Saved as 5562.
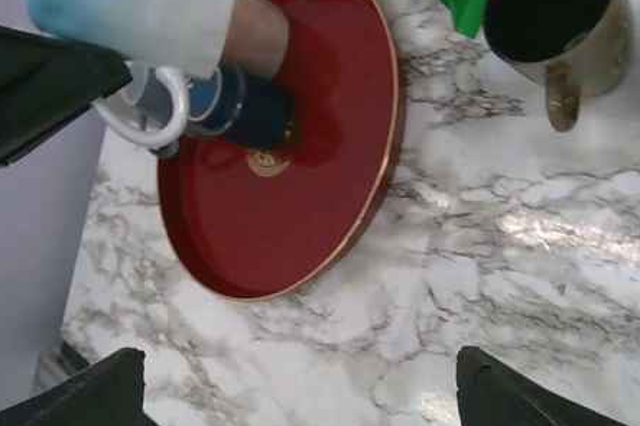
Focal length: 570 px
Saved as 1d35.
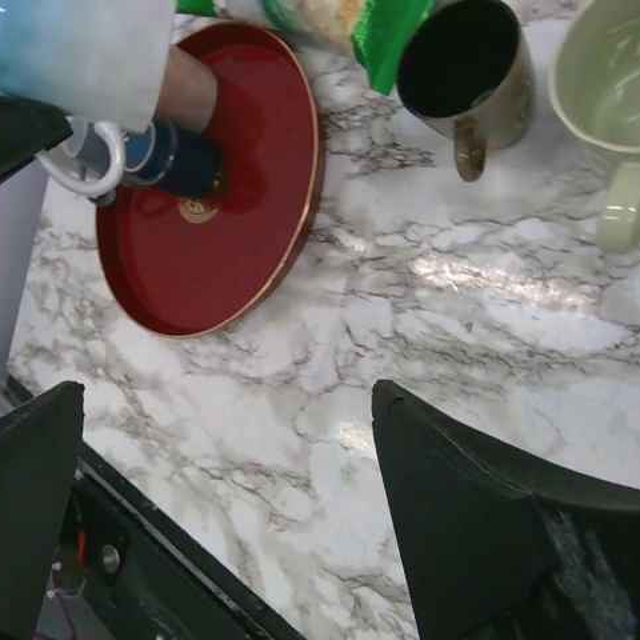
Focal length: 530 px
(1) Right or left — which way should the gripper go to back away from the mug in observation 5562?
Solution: Left
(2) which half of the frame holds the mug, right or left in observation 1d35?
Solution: Right
